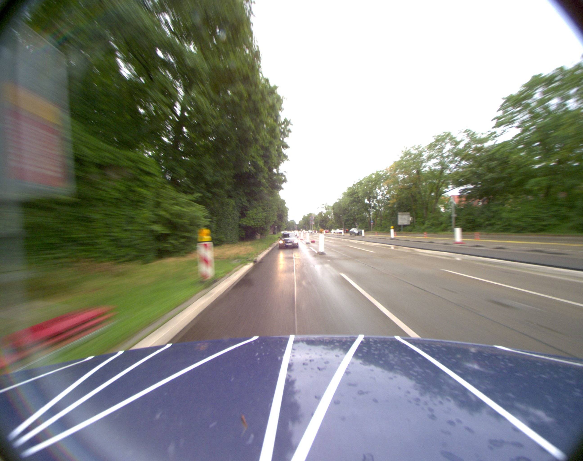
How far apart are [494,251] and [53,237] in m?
20.0

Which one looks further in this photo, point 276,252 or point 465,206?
point 465,206

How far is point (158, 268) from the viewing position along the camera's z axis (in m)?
8.12

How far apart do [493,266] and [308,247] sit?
1287 cm

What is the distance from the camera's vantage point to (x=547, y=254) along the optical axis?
974cm

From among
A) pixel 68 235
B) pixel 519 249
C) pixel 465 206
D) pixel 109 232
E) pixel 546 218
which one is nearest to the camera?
pixel 68 235

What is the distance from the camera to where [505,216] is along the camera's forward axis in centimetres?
2296

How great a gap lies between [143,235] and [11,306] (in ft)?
16.4

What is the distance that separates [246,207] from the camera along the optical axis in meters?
22.7

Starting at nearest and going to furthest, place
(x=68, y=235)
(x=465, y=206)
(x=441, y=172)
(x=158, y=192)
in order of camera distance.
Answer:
(x=68, y=235) < (x=158, y=192) < (x=465, y=206) < (x=441, y=172)

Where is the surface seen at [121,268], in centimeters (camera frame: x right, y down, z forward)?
(-667, 139, 799)

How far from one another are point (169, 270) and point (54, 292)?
3.47 meters

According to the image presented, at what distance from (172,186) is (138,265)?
18.7 ft

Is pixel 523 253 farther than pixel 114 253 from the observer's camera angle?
Yes

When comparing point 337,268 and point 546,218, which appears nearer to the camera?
point 337,268

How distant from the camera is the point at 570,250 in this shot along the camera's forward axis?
1102 centimetres

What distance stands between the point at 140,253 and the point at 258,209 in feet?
44.9

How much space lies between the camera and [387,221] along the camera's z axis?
55097mm

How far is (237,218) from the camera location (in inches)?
811

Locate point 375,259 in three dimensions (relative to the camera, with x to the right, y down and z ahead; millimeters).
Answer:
(4300, 1371, 10680)

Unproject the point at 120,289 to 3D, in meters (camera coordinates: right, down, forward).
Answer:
(-4.59, 1.51, 5.46)

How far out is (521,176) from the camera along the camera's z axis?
23.3 metres

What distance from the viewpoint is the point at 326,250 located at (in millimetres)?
15672
